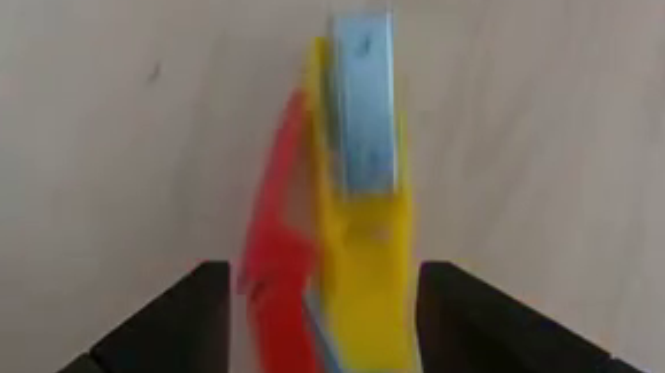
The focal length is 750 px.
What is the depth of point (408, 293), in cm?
14.7
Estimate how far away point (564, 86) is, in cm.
15.7
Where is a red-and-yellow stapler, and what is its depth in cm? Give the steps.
Location: (344, 254)
Opposite edges: (242, 253), (413, 253)
Size in the image = 413 - 242 = 171 px
Real size ≈ 3.2 cm
Distance from the camera = focal length × real size / size in the image = 750 × 3.2 / 171 = 14.0 cm
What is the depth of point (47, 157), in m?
0.145
